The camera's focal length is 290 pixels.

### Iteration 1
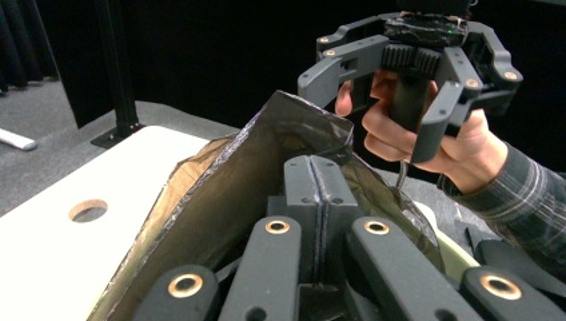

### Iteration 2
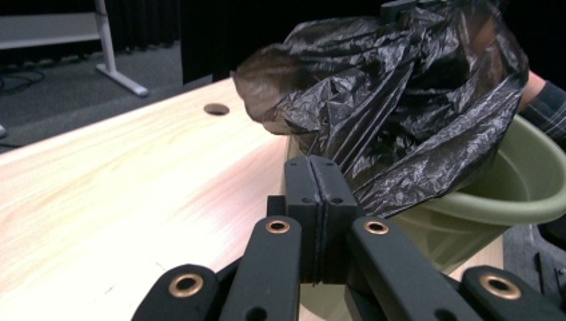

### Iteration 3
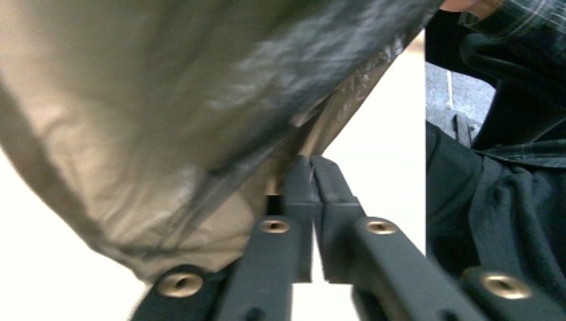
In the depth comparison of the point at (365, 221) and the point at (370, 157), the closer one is the point at (365, 221).
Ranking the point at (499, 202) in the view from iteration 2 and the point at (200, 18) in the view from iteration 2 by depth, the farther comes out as the point at (200, 18) in the view from iteration 2.
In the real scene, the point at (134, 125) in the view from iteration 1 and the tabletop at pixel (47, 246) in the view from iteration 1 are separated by 4.4ft, point to point.
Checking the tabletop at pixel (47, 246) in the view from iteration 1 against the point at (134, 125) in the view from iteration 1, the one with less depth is the tabletop at pixel (47, 246) in the view from iteration 1.
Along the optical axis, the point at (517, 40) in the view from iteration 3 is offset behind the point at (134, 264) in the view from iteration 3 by 0.7ft.
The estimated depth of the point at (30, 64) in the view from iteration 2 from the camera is 6.0ft.
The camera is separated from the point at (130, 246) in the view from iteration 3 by 0.5ft.
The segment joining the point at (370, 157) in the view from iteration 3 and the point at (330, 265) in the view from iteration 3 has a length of 0.5ft.
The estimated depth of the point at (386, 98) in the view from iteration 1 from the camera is 0.8ft.
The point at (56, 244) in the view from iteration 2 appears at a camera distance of 0.9ft.
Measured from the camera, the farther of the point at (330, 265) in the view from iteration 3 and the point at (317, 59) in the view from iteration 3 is the point at (317, 59) in the view from iteration 3.
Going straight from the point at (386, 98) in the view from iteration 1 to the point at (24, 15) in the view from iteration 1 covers 8.3ft.
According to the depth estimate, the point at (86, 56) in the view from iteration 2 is 6.7ft from the camera.
